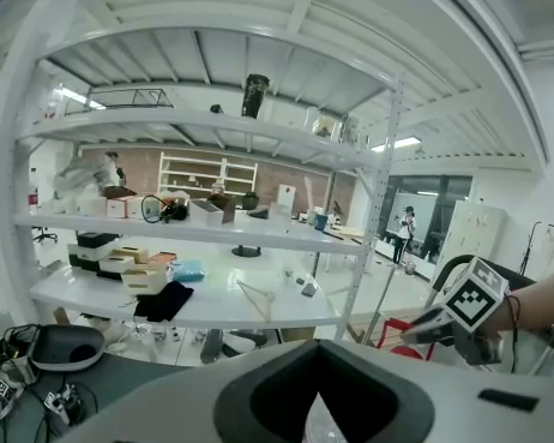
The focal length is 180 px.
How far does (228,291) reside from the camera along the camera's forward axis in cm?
102.5

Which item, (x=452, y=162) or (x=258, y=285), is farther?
(x=452, y=162)

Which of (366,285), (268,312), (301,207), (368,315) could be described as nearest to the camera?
(268,312)

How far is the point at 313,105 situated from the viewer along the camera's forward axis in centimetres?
119.6

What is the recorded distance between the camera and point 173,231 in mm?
667

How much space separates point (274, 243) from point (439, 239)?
4418mm

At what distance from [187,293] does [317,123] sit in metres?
1.046

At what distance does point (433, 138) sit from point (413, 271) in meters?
2.914

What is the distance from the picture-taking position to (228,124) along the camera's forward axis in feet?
2.054

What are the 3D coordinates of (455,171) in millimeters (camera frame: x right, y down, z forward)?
(3623, -1238, 2688)

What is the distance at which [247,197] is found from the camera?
5.090 metres

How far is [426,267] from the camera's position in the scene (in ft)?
10.263

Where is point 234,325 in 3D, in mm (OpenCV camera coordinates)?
(-216, 480, 772)

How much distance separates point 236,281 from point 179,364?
2.077 ft

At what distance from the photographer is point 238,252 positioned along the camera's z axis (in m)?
3.315

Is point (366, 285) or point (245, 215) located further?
point (366, 285)

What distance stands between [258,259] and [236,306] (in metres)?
2.330

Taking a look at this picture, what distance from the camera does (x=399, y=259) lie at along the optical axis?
382.8 centimetres

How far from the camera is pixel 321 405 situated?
18.05 inches

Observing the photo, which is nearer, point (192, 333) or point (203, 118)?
point (203, 118)

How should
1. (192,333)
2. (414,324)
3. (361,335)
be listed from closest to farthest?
(414,324)
(192,333)
(361,335)

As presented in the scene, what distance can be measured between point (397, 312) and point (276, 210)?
1980 millimetres

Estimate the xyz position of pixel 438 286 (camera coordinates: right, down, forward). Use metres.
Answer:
(0.644, 0.247, 0.519)
